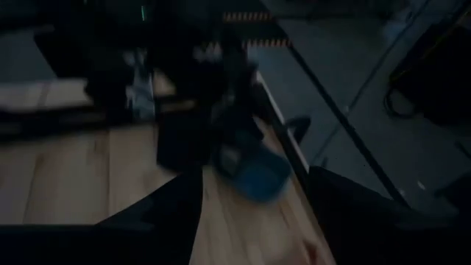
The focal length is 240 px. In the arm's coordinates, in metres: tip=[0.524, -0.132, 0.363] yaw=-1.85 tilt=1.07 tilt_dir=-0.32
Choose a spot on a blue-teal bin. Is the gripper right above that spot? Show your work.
Blue-teal bin: pixel (253, 173)
Spot straight below the gripper: below the image
Offset right in the image ≈ 0.054 m
Offset up in the image ≈ 0.222 m
Image right, in the arm's axes = (cos(yaw), sin(yaw)) = (cos(-1.85), sin(-1.85)) = (-0.276, -0.961)
Image up, in the arm's axes = (-sin(yaw), cos(yaw)) = (0.961, -0.276)
Move = offset right × image right + offset up × image up = 0.054 × (-0.276, -0.961) + 0.222 × (0.961, -0.276) = (0.198, -0.113) m
New position = tip + move = (0.524, -0.132) + (0.198, -0.113) = (0.722, -0.245) m
Length of the move = √(0.198² + (-0.113)²) = 0.228 m
Lined up (within 0.02 m)? 0.228 ≥ 0.02, so no
